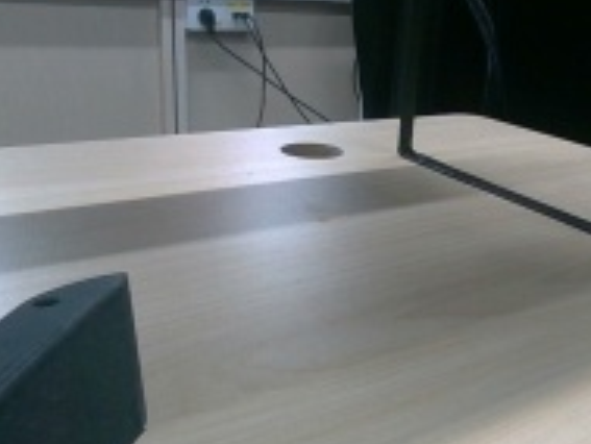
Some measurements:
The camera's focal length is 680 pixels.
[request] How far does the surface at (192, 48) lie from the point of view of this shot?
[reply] Maybe 179.8 cm.
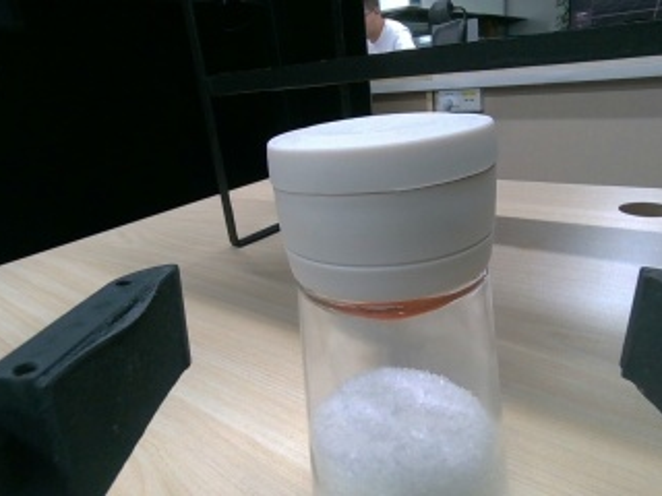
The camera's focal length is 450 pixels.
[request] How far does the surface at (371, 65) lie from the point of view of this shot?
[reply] Maybe 30.7 cm.
